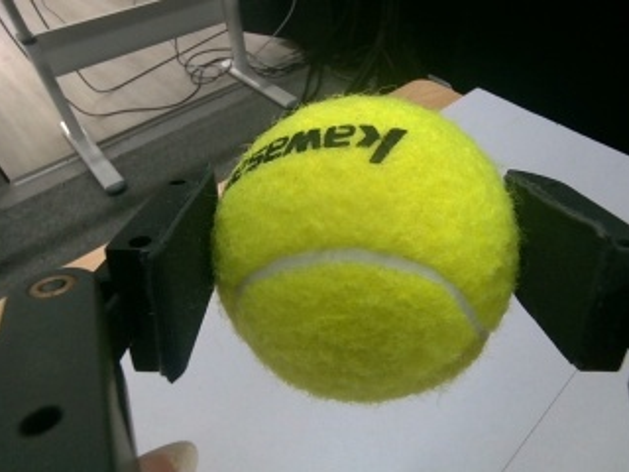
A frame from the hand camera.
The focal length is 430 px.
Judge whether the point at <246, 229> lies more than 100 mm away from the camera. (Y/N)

N.

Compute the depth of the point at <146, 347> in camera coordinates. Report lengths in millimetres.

The depth is 78 mm.

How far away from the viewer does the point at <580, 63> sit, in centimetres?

Roughly 105 cm from the viewpoint.

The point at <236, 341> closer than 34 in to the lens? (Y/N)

Y.

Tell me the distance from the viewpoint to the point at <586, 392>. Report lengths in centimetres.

Around 31 cm.

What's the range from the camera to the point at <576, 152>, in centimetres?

Looks like 51 cm.

